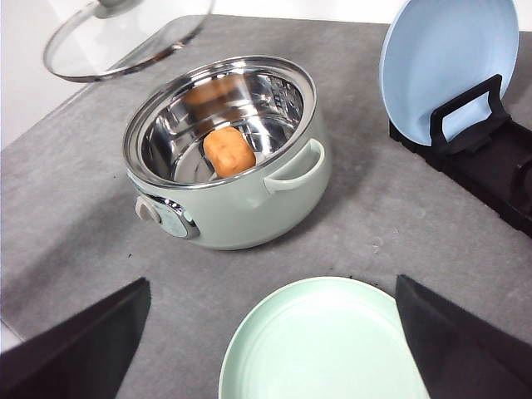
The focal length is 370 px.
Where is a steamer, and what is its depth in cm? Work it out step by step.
Location: (242, 208)
Edge pixels: (128, 176), (324, 134)
Size in pixels = sqrt((324 - 128)^2 + (176 - 134)^2) = 200 px
Actual size ≈ 23.0 cm
Distance from the camera = focal length * actual size / size in pixels = 370 * 23.0 / 200 = 42.5 cm
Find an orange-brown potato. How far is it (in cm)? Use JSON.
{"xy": [228, 151], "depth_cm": 45.9}
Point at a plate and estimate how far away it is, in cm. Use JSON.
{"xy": [323, 350], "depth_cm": 36.9}
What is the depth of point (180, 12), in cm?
103.8
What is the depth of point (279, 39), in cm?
80.4
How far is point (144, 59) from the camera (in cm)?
89.5
